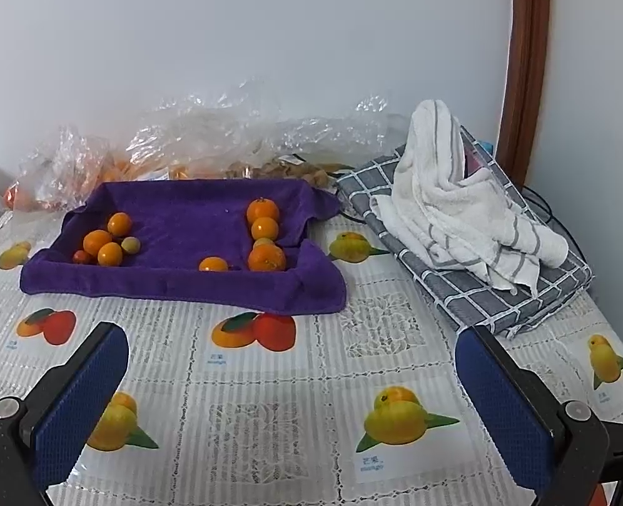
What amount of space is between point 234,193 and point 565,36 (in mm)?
601

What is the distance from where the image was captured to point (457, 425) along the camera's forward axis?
28.4cm

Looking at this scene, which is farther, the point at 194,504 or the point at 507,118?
the point at 507,118

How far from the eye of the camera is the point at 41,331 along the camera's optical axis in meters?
0.351

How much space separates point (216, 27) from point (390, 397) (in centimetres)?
57.5

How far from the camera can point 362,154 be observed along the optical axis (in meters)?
0.579

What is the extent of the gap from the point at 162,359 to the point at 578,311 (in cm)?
46.6

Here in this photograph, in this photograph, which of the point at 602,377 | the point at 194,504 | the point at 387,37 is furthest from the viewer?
the point at 387,37

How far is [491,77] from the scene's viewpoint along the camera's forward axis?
60.4 cm

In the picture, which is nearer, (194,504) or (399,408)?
(194,504)

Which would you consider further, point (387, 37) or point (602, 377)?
point (387, 37)

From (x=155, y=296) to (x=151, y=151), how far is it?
0.276 metres

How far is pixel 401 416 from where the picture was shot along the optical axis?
0.297 meters

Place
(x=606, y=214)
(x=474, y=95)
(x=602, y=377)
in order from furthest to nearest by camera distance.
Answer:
(x=474, y=95) → (x=606, y=214) → (x=602, y=377)

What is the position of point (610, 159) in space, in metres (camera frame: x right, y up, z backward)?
(0.437, 0.121, -0.423)

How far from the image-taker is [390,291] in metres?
0.418

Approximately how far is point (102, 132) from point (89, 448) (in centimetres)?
56.8

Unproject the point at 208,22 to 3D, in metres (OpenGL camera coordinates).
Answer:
(-0.164, 0.367, -0.523)

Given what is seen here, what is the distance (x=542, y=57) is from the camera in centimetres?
52.3

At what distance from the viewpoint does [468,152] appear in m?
0.461

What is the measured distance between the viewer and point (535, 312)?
1.185 feet

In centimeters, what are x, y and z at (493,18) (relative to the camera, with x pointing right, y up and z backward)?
(33.3, 40.5, -53.6)

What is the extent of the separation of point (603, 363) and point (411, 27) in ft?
1.857
